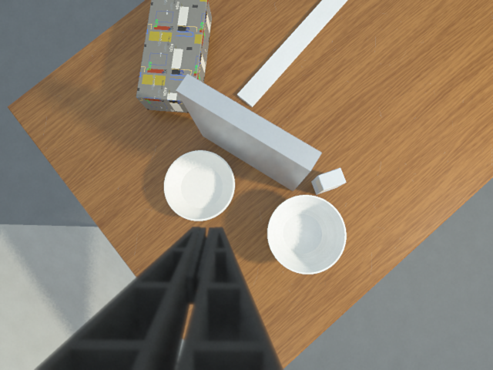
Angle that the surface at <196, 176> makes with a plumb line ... 90°
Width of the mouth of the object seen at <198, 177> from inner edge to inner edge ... 0.092 meters
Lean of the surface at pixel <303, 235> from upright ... 90°
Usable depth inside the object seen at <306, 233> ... 0.038 meters
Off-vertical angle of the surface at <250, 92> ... 90°
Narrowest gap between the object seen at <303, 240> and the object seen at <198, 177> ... 0.060 meters
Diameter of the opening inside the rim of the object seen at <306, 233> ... 0.094 meters
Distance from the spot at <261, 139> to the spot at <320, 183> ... 0.130 meters
